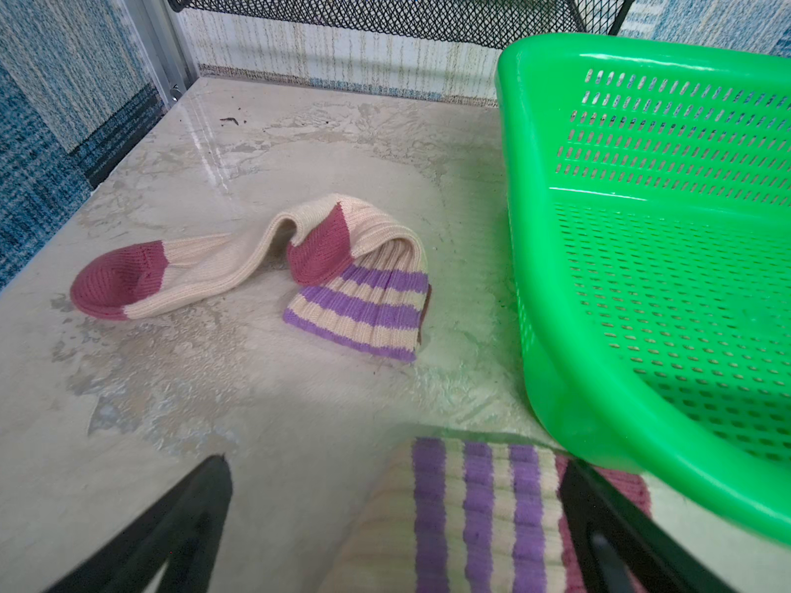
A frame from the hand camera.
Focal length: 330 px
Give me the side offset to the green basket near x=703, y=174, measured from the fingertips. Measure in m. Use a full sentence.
The TCP must translate sideways to align with the green basket, by 0.229 m to the right.
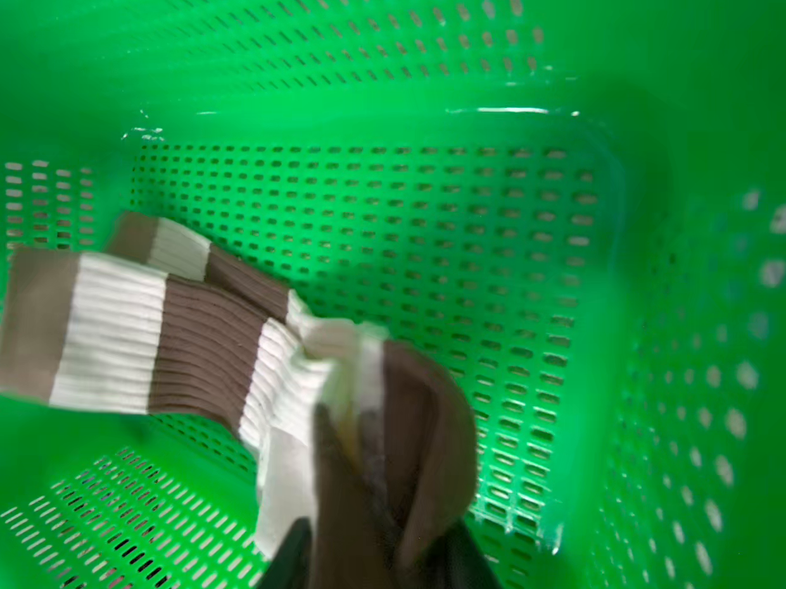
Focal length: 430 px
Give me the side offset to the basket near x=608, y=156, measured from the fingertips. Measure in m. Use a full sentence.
The TCP must translate sideways to align with the basket, by 0.075 m to the right.
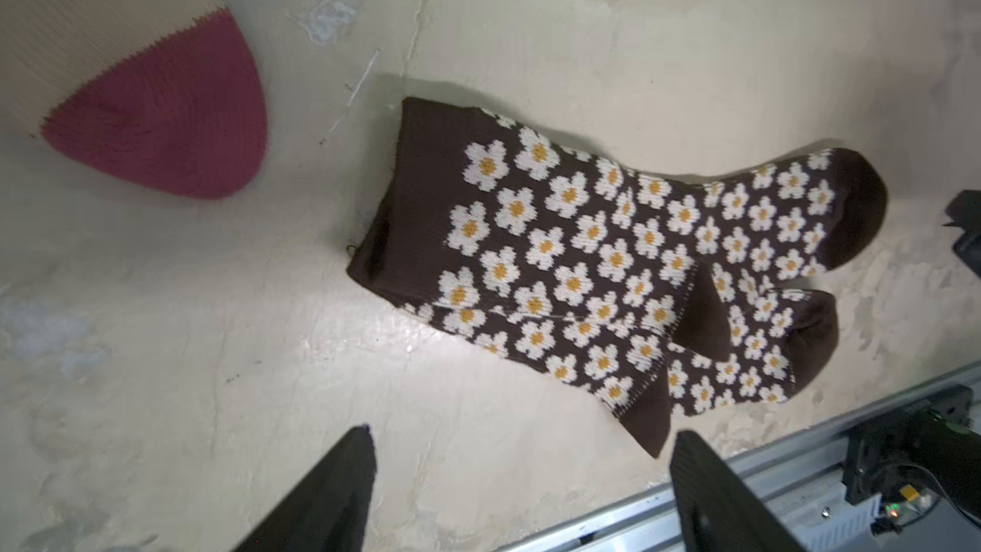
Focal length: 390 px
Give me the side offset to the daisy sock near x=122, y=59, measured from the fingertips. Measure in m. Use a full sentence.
The TCP must translate sideways to align with the daisy sock near x=122, y=59, by 0.115 m to the left.
